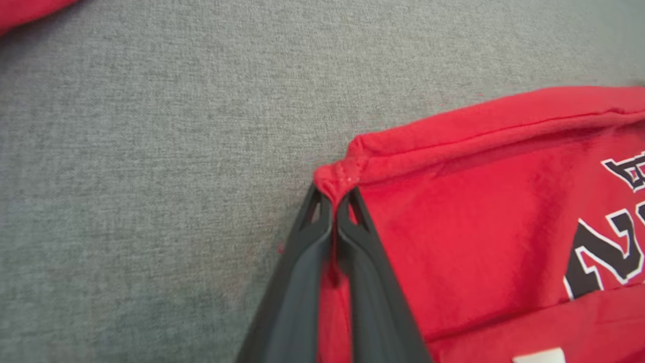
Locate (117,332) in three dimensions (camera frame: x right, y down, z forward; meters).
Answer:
(-0.064, 0.047, 0.094)

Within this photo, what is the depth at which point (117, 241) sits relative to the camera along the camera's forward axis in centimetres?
10.1

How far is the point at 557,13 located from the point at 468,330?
0.274 metres

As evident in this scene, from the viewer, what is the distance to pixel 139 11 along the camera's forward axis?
13.0 centimetres

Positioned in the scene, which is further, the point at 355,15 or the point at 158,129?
the point at 355,15

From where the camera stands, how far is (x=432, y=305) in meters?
0.128

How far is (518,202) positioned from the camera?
158 millimetres

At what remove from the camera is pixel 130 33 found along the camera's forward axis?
0.410 feet

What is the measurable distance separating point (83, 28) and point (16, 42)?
0.077 ft

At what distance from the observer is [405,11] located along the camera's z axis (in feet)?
0.610

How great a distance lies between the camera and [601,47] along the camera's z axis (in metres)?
0.247

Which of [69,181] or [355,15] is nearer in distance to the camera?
[69,181]

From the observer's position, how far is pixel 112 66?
11.8 cm

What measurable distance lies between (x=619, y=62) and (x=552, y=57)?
0.093m

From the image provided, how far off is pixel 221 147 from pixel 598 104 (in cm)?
22.2

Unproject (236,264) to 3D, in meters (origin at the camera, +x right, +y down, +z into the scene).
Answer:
(-0.031, 0.030, 0.110)

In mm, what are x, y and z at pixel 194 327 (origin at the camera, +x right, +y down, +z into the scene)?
(-42, 48, 100)

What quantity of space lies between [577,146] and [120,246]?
24.2 centimetres

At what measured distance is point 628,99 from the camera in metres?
0.192

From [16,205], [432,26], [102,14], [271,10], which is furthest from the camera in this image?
[432,26]

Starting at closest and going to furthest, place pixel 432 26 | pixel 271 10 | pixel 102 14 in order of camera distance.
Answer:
pixel 102 14 < pixel 271 10 < pixel 432 26

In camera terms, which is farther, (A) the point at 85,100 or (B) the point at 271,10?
(B) the point at 271,10

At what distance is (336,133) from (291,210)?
43mm
